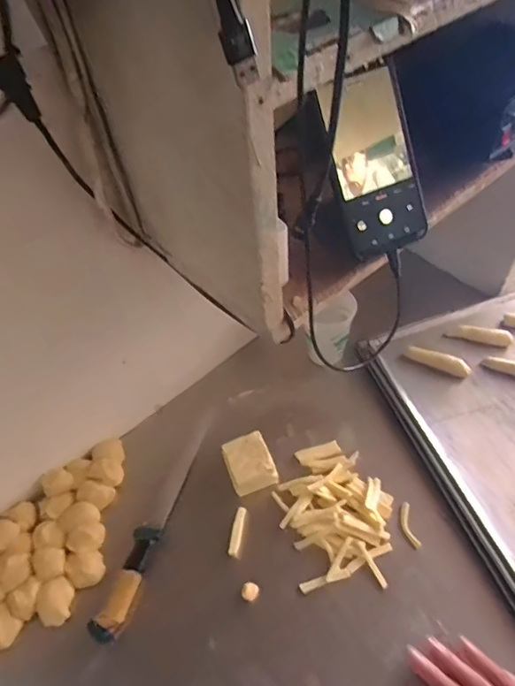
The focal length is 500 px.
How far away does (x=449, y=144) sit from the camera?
740 millimetres

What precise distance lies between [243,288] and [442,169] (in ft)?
1.73

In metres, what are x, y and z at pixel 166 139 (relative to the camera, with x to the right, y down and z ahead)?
(-0.066, -0.149, 0.368)

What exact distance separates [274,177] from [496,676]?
52.6 cm

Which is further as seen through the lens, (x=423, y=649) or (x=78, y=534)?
(x=78, y=534)

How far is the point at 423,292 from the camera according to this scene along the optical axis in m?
0.92

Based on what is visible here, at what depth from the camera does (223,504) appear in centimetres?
64.6

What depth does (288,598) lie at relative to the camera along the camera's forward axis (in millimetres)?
579

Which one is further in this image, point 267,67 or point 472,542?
point 472,542

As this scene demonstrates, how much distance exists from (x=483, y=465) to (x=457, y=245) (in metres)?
0.36

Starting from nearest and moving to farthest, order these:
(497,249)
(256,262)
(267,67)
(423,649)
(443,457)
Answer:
(267,67) → (256,262) → (423,649) → (443,457) → (497,249)

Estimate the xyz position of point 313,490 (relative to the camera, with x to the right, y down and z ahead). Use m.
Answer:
(0.071, 0.185, 0.633)

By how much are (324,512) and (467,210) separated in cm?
48.9

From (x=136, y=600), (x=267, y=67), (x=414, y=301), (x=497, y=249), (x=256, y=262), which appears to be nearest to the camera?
(x=267, y=67)

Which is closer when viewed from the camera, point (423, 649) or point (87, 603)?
point (423, 649)

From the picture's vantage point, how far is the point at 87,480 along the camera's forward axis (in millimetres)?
664

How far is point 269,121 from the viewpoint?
0.29m

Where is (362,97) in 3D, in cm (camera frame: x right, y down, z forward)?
(8.7, -20.3, 41.6)

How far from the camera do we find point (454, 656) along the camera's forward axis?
51.4cm

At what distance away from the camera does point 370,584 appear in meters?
0.58

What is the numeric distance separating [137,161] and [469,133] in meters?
0.50

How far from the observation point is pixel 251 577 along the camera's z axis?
23.25 inches

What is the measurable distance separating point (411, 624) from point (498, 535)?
141mm
